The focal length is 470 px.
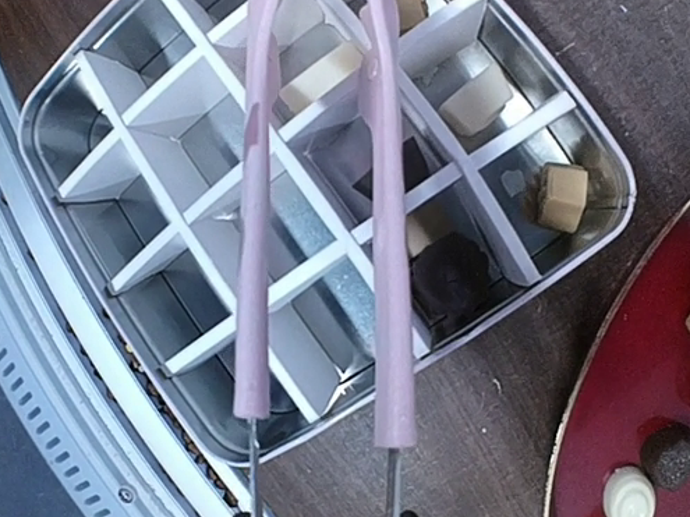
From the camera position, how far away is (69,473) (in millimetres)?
244

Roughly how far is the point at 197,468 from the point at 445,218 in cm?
18.2

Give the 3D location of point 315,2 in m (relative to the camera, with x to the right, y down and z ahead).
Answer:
(-0.010, -0.101, 0.168)

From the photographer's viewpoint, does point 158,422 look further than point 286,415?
Yes

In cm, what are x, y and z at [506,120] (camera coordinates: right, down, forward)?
(6.6, -5.7, 18.1)

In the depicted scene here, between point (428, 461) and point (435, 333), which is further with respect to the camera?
point (428, 461)

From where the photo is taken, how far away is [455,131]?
170mm

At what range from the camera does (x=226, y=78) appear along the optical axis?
0.508ft

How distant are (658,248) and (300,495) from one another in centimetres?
20.9

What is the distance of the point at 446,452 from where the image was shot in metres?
0.206

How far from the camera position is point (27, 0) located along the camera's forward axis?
0.224 meters

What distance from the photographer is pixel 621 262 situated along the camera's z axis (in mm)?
185

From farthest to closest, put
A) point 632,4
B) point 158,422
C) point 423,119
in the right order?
point 158,422
point 632,4
point 423,119

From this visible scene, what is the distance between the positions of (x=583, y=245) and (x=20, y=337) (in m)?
0.299

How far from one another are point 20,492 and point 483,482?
31.2 centimetres

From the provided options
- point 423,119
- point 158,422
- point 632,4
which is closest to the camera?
point 423,119

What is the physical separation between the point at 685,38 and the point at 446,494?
0.249 m

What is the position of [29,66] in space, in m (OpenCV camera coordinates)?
(-0.189, -0.120, 0.227)

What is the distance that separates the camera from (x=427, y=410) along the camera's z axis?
206 mm

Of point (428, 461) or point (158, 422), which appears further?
point (158, 422)

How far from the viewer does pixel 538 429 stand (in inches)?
7.79

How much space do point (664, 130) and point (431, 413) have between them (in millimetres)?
169

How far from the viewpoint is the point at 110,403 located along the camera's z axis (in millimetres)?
241
